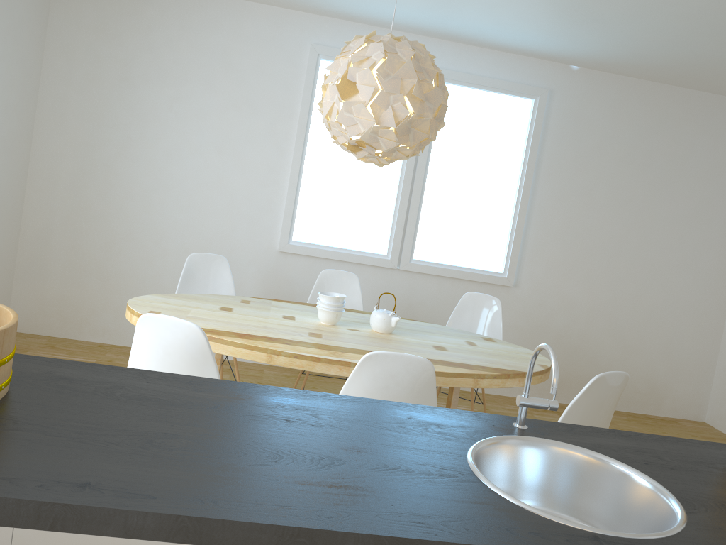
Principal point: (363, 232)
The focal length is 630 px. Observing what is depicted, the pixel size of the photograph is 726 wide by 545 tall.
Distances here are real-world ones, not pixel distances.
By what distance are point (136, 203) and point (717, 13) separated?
3955mm

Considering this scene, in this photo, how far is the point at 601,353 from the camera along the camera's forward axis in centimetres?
518

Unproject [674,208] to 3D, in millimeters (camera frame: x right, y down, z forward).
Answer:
(2558, -202, 5150)

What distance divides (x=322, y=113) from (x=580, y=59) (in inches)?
104

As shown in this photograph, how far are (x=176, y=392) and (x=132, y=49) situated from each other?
390 centimetres

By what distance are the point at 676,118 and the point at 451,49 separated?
6.37 feet

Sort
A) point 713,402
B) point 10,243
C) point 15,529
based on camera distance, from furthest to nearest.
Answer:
point 713,402
point 10,243
point 15,529

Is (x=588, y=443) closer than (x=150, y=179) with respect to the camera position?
Yes

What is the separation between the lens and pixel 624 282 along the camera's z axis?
5.16 m

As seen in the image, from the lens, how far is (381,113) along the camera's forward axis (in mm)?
2846

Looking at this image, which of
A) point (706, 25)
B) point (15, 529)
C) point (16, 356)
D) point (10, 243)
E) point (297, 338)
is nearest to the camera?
point (15, 529)

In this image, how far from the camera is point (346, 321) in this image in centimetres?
346

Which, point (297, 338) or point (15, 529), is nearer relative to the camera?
point (15, 529)

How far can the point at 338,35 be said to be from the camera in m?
4.75

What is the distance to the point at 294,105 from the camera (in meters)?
4.76

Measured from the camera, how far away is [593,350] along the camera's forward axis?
5.17m

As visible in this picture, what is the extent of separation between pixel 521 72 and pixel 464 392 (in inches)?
101

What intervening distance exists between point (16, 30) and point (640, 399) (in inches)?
214

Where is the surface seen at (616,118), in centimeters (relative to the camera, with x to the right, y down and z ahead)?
(203, -92, 504)

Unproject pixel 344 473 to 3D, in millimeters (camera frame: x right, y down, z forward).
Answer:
(-31, 414, 1079)

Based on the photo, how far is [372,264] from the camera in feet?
16.0

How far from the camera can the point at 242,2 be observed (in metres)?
4.66
